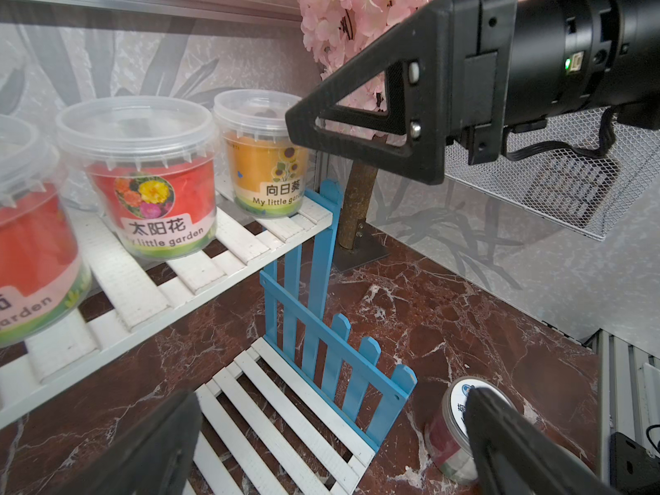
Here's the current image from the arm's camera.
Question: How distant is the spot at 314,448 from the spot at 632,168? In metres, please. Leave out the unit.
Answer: 0.540

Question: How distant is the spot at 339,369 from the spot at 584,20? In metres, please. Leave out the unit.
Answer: 0.322

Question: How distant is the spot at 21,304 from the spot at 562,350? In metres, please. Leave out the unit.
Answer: 0.680

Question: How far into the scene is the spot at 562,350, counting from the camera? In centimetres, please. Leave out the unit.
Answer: 49.7

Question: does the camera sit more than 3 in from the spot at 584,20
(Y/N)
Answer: Y

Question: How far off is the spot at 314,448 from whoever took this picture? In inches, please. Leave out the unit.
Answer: 12.8

